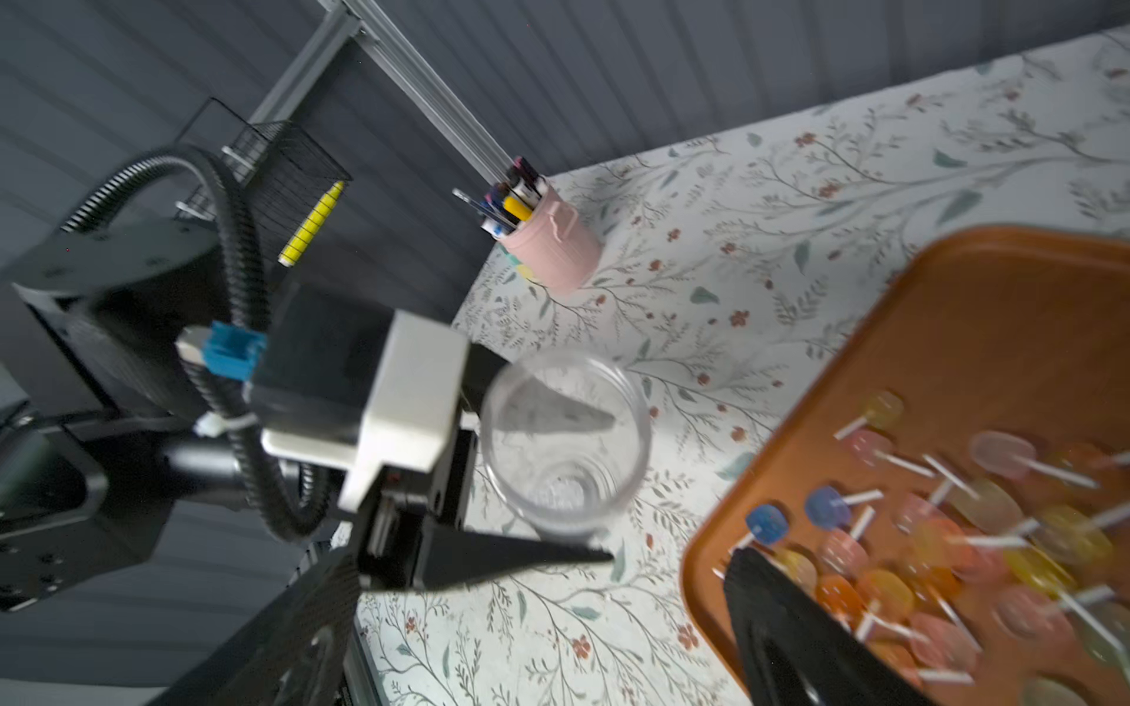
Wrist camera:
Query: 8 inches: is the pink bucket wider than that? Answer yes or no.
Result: No.
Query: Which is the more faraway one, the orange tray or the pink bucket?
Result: The pink bucket.
